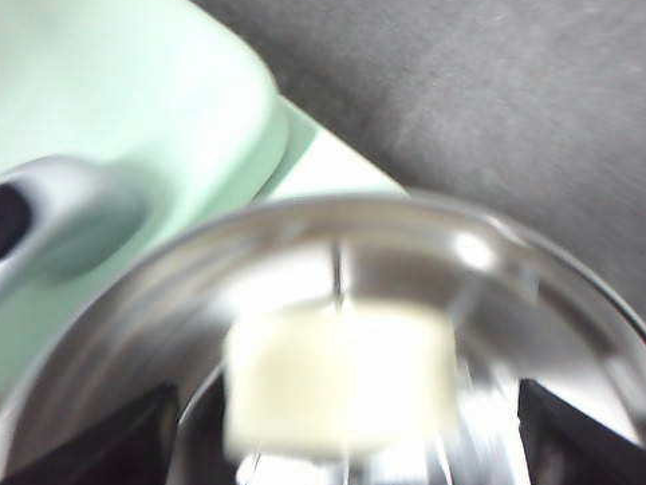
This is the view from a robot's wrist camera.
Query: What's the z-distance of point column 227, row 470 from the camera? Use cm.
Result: 17.2cm.
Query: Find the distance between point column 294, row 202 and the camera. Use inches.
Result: 5.0in.
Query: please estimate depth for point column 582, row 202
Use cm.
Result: 27.0cm.
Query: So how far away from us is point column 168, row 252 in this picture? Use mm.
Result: 123mm.
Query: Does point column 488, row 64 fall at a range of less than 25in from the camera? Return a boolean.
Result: True
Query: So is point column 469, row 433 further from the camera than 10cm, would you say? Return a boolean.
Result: True
